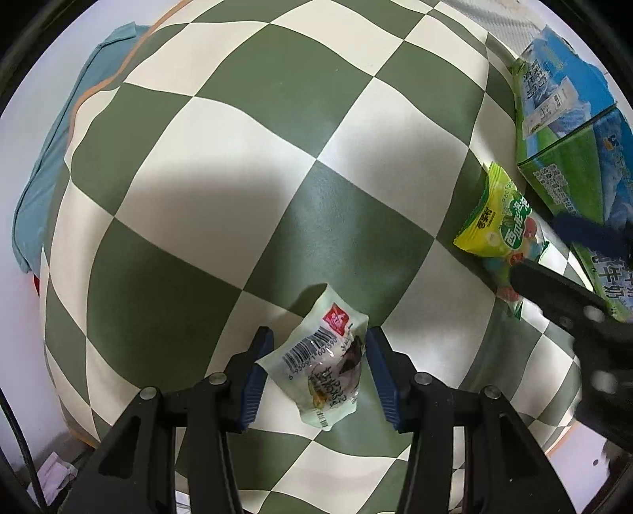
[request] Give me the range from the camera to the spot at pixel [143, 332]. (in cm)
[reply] 10.3
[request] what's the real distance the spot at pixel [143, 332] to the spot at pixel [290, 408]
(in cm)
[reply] 9.2
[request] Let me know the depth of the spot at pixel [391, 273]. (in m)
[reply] 0.124
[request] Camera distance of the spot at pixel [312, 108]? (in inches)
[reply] 4.4
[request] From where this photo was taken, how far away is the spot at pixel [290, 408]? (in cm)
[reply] 11.8
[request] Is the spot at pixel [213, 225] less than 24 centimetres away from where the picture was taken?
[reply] yes
